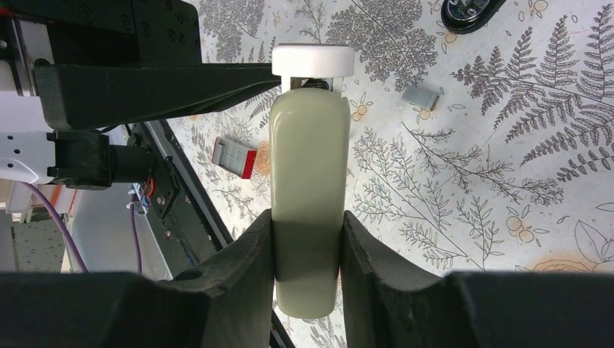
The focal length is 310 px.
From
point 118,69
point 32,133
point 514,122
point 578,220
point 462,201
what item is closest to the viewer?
point 118,69

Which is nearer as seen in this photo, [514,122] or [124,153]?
[514,122]

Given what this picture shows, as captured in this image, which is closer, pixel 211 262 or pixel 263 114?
pixel 211 262

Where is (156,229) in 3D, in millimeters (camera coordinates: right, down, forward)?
(-259, 88, 528)

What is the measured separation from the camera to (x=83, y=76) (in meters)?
0.11

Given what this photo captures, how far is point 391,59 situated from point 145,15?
19.4 cm

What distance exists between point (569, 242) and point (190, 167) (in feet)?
1.47

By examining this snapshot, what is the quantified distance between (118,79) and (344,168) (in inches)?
3.55

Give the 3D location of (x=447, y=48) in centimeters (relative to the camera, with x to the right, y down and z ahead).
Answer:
(10.6, -10.0, 24.0)

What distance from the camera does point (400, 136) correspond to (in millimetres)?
264

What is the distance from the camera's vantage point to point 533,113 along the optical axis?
20.5cm

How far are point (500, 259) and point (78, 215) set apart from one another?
3.133 feet

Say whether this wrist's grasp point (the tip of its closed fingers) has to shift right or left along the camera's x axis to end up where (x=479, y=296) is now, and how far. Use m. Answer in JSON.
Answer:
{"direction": "right", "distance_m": 0.019}

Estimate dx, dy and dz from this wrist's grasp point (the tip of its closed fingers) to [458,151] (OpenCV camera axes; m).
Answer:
(0.112, -0.038, 0.085)

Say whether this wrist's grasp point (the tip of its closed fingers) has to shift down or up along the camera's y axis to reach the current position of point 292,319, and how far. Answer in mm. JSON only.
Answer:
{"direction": "down", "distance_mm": 134}

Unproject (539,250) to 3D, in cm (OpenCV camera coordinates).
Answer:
(15.0, 4.7, 20.2)

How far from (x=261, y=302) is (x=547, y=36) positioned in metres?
0.24

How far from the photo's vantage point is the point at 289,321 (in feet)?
1.11

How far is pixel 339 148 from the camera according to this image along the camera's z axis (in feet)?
0.35

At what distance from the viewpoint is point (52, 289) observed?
3.3 centimetres

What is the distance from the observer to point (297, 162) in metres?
0.11

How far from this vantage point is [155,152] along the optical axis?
52.6 centimetres

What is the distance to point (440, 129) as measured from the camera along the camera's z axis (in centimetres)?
24.3

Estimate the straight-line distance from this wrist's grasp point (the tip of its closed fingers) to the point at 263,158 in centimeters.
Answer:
23.1

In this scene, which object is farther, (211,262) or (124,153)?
(124,153)

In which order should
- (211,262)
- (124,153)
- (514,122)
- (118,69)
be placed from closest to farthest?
(211,262)
(118,69)
(514,122)
(124,153)

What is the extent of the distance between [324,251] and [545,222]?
0.17 m
